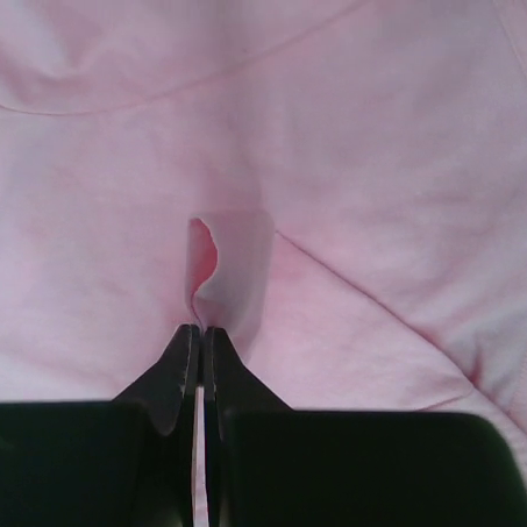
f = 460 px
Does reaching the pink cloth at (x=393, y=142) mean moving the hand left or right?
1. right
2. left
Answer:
1
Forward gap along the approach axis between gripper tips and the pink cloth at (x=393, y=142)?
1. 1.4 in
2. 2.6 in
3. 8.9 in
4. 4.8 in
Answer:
2
